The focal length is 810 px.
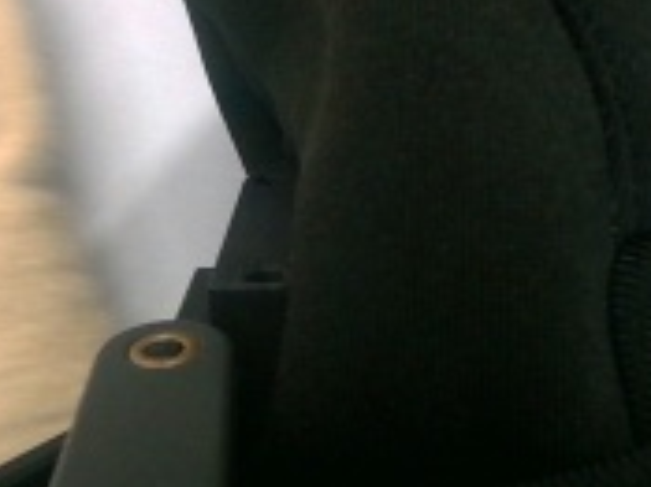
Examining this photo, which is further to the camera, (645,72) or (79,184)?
(79,184)

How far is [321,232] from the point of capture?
0.242 feet

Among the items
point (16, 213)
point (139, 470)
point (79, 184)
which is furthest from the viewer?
point (79, 184)

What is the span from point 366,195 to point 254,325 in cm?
2.2

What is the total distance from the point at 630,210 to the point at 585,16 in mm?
18

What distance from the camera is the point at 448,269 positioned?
6.9 cm

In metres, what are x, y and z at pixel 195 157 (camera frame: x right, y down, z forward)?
(-0.030, -0.020, 0.189)

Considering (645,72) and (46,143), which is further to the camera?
(46,143)

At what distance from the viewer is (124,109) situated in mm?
194

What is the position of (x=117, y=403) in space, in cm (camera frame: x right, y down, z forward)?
(-1.8, 1.4, 7.2)

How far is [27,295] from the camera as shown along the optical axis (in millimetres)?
155

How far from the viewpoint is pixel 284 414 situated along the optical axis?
0.243 feet

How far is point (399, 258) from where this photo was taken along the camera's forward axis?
7.0 centimetres

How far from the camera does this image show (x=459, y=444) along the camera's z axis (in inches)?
2.71

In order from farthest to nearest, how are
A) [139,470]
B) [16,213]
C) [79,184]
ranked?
1. [79,184]
2. [16,213]
3. [139,470]

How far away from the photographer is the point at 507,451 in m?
0.07

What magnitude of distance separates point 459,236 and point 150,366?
32mm

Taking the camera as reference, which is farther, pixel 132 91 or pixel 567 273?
pixel 132 91

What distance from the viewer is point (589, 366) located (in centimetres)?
6.7

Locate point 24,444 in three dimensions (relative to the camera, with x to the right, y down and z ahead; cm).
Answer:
(-5.4, 3.6, 14.9)

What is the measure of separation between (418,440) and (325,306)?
1.4 cm

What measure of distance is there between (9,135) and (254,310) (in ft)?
0.32
